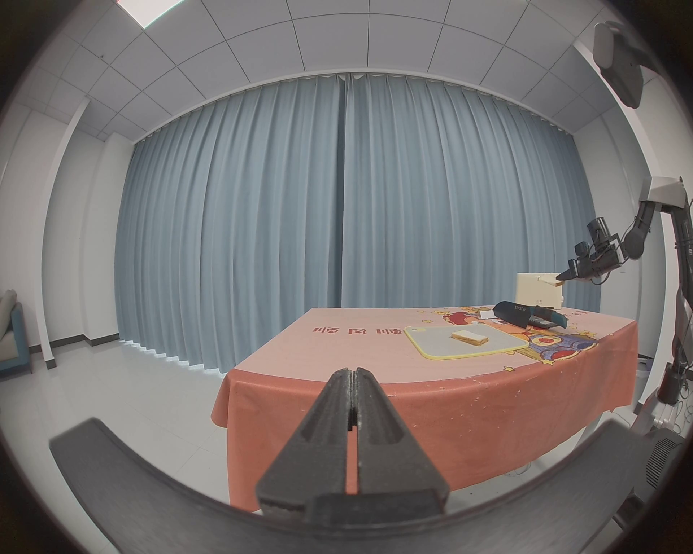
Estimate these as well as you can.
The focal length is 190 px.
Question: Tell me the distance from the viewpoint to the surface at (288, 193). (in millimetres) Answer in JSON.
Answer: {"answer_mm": 1329}

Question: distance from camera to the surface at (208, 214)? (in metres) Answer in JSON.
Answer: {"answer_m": 1.369}

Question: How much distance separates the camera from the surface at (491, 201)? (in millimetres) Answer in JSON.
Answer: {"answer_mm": 1229}

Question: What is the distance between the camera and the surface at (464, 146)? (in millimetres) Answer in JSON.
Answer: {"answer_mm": 1235}

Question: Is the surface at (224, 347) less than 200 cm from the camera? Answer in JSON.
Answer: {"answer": true}

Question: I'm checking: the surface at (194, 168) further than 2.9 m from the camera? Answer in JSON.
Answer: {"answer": false}

